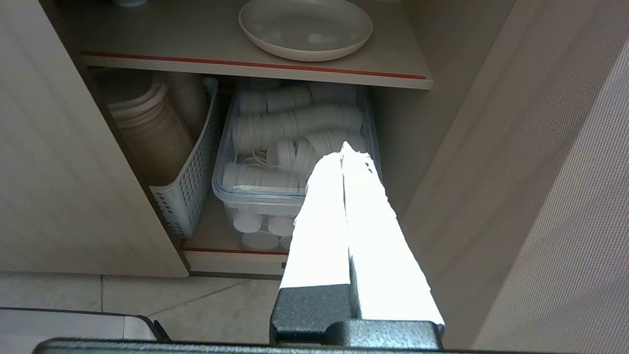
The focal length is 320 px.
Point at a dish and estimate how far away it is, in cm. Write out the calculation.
Location: (304, 30)
Edges: (243, 30), (372, 30)
Apparent size = 372 - 243 = 129 px
True size ~ 19.6 cm
Distance = focal length * true size / apparent size = 320 * 19.6 / 129 = 48.6 cm
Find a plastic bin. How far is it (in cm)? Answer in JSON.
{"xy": [267, 208], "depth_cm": 58.5}
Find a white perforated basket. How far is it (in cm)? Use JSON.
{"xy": [180, 197], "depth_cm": 60.8}
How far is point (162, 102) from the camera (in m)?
0.545
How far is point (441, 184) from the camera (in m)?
0.407
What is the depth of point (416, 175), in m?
0.487
